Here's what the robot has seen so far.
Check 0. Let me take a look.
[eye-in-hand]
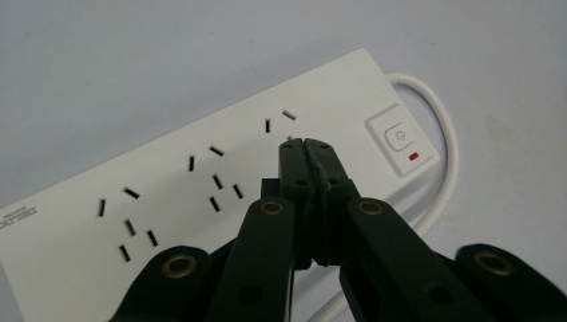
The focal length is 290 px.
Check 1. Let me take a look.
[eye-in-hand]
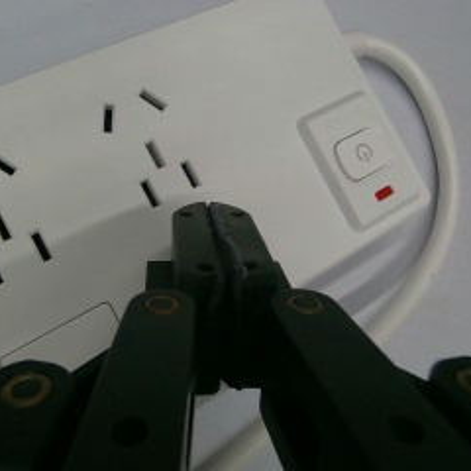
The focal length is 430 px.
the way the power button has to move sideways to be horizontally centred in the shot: left.
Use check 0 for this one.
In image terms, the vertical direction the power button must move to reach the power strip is down.
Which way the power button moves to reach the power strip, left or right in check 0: left.
